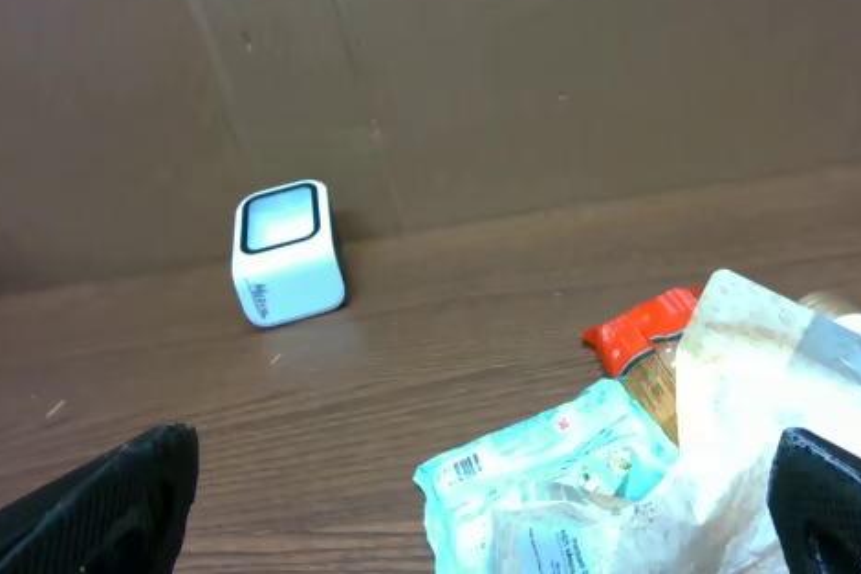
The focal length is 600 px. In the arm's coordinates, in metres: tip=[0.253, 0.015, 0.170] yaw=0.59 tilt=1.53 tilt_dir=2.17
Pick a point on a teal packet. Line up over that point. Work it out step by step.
Teal packet: at (592, 446)
Going straight down, the gripper lands: below the image
Error right in the image: about 0.022 m
Error up in the image: about 0.149 m
Image right, in the arm's axes = (cos(yaw), sin(yaw)) = (cos(0.59), sin(0.59)) = (0.831, 0.556)
Image up, in the arm's axes = (-sin(yaw), cos(yaw)) = (-0.556, 0.831)
Move = error right * image right + error up * image up = 0.022 * (0.831, 0.556) + 0.149 * (-0.556, 0.831) = (-0.065, 0.136) m
New position = tip + move = (0.253, 0.015) + (-0.065, 0.136) = (0.188, 0.151) m
Length of the move = sqrt((-0.065)^2 + 0.136^2) = 0.151 m
Lined up before moving (within 0.02 m)? 0.151 >= 0.02, so no
